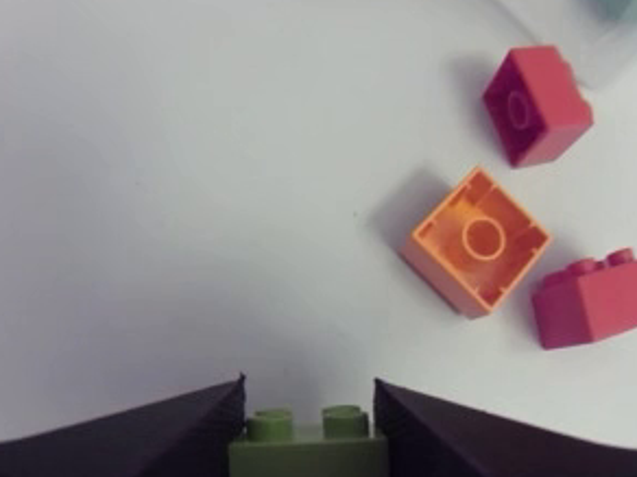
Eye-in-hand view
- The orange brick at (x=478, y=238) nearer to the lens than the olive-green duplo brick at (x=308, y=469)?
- no
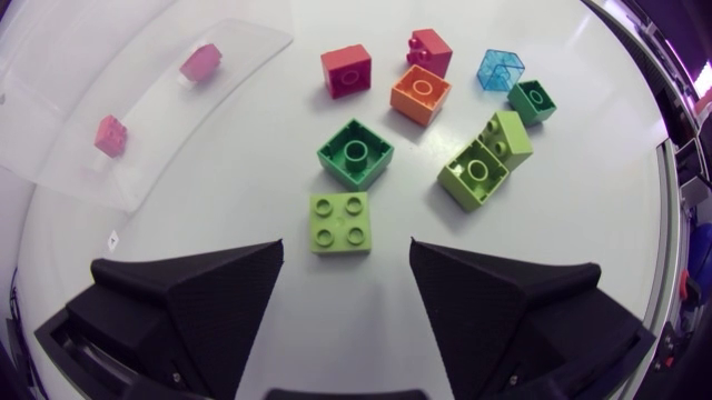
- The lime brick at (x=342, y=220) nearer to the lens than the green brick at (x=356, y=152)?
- yes
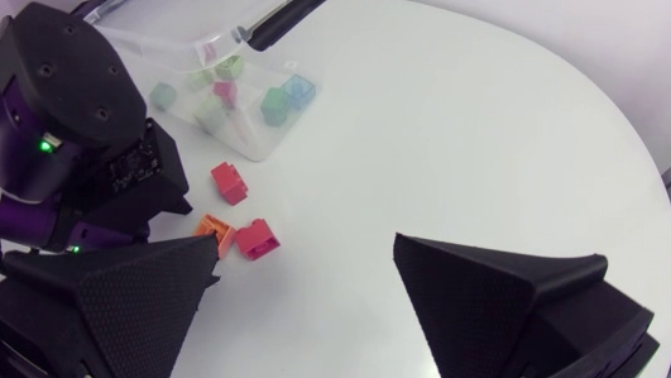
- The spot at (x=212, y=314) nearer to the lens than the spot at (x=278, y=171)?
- yes
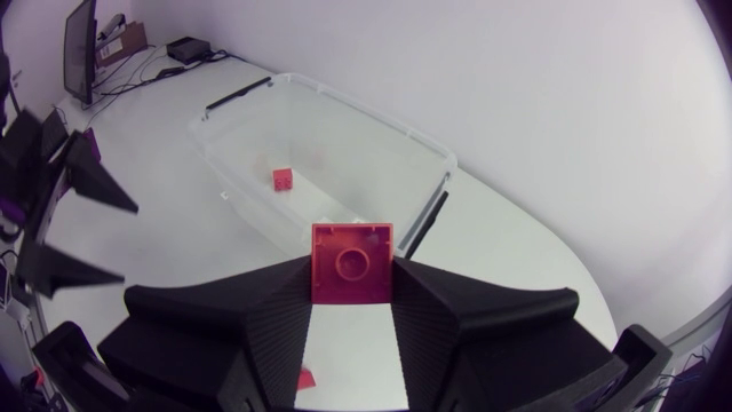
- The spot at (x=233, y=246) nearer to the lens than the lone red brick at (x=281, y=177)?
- yes
